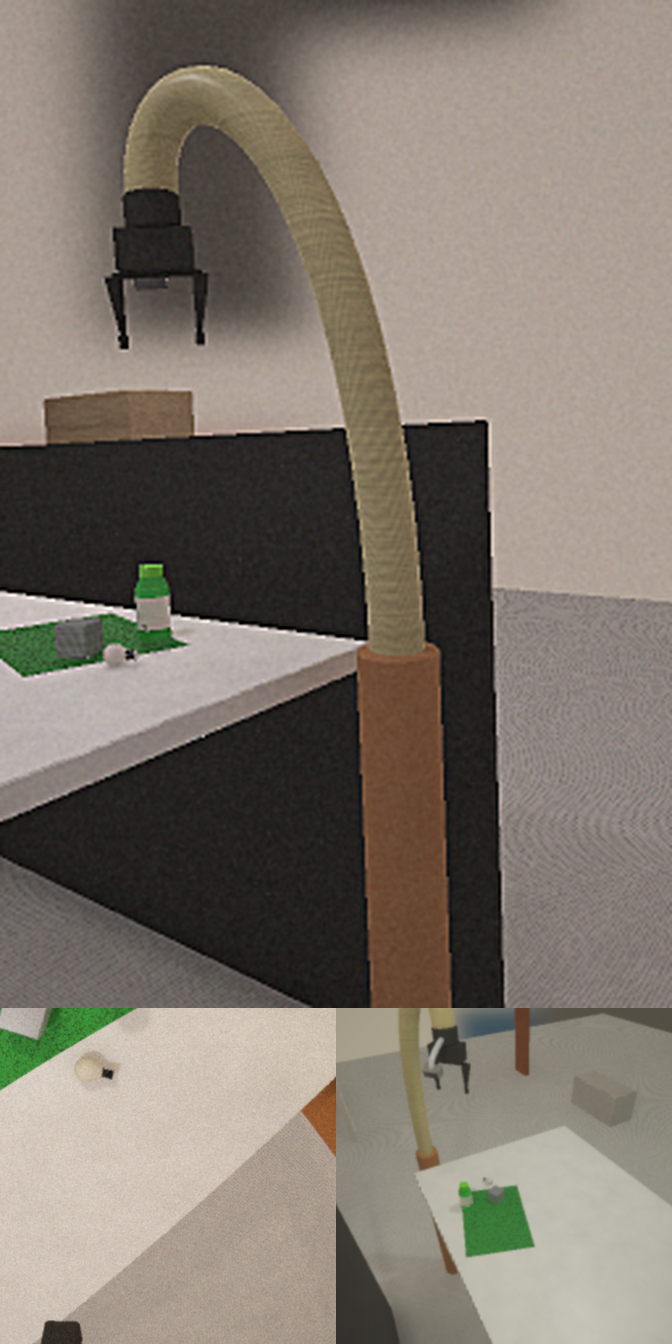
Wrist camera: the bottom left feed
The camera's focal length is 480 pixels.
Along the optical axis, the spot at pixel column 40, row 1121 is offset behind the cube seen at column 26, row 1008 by 10.2 centimetres.
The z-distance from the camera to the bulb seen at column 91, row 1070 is 44.7 centimetres.
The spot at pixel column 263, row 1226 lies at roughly 160.9 centimetres from the camera.
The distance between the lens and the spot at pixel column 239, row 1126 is 51.4 centimetres.
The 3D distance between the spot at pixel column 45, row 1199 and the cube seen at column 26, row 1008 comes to 23.3 centimetres.
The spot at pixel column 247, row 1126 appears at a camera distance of 51.4 centimetres.
